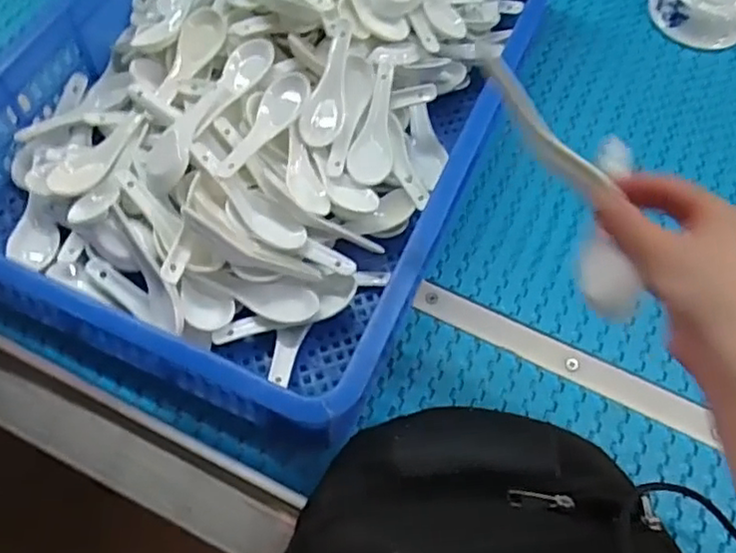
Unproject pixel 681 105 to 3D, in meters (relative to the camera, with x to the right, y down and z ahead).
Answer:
(0.338, -0.184, 0.693)

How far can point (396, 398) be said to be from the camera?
53.7 centimetres

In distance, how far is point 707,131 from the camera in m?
0.679

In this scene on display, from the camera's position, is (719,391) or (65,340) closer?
(719,391)

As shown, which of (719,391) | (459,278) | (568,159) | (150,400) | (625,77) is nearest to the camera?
(719,391)

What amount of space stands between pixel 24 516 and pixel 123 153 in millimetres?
942

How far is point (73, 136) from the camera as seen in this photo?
62.5 cm

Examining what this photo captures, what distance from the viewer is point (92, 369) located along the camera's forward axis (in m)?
0.535

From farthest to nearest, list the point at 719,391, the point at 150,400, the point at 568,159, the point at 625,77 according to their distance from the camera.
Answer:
the point at 625,77 > the point at 150,400 > the point at 568,159 > the point at 719,391

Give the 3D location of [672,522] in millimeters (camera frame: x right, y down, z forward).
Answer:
(239, 193, 504)

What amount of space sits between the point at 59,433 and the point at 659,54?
0.716 metres

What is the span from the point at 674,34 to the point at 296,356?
0.564 metres

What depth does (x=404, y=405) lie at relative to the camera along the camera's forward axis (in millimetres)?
536

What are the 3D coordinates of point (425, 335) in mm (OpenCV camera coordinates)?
(50, 52, 564)

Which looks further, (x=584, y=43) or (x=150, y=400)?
(x=584, y=43)

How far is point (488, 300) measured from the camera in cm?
58.0

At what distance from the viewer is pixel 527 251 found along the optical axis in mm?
606

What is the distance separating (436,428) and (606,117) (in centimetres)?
40.5

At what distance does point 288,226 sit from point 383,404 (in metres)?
0.170

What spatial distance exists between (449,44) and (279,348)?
0.374 metres

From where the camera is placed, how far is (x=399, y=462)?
1.517 ft

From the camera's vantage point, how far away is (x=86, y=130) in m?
0.630

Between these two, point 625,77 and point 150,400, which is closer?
point 150,400
